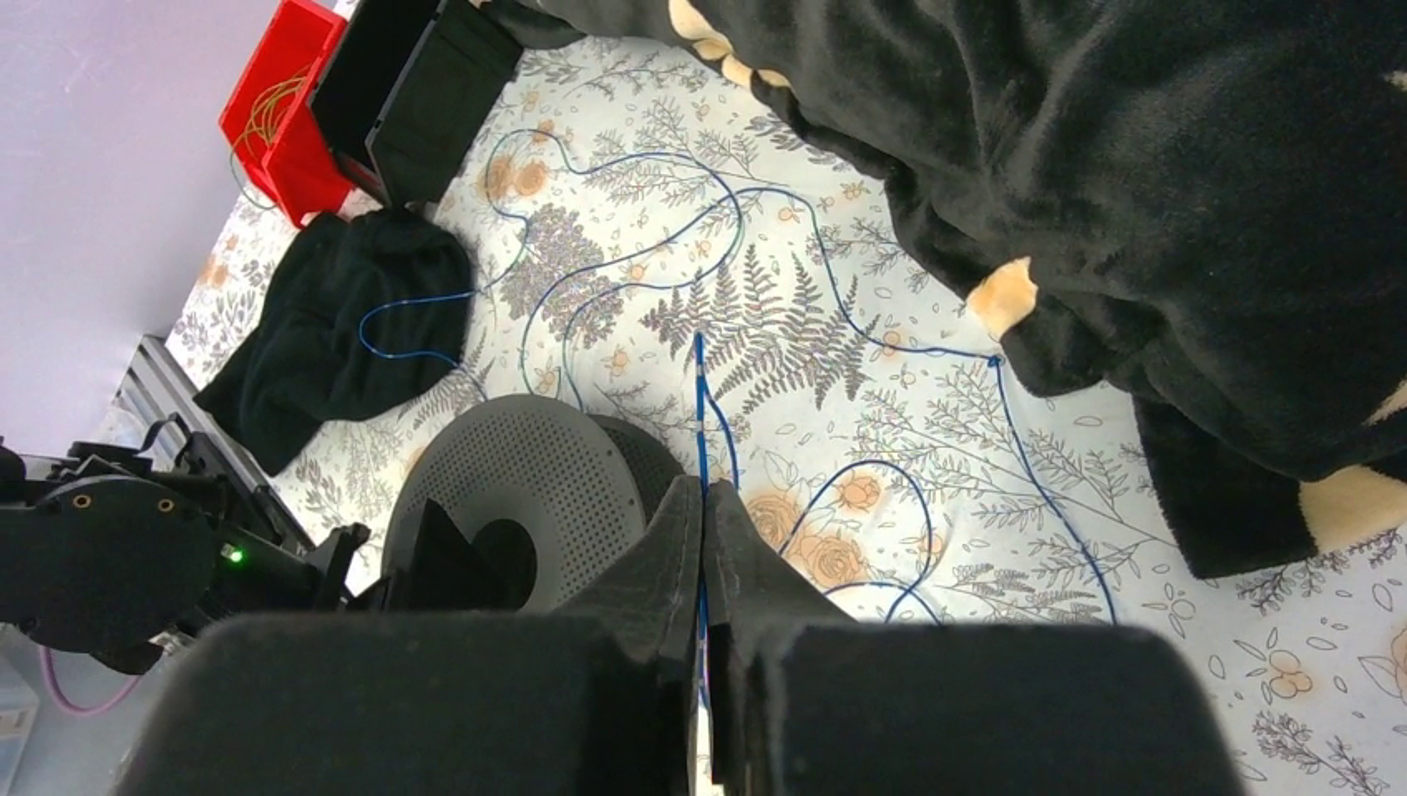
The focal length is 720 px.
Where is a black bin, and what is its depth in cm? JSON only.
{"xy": [422, 65], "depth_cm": 52.8}
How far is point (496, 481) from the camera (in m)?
0.414
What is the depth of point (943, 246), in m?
0.355
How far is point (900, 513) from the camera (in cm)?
36.5
